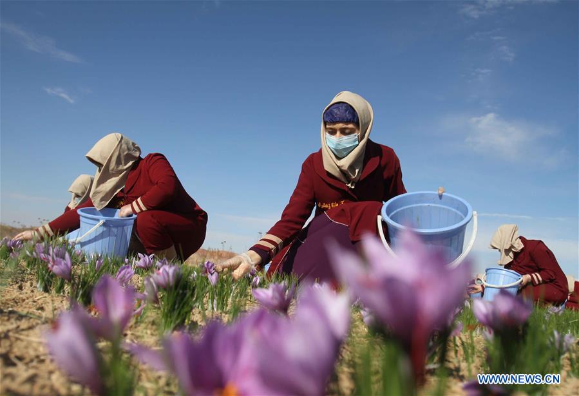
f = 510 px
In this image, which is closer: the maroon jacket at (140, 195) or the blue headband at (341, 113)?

The blue headband is closest.

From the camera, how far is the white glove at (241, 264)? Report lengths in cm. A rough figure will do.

I'd estimate 177cm.

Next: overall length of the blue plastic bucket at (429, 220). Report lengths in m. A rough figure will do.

0.33m end to end.

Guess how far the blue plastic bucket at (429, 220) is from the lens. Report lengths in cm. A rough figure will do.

202cm, roughly.

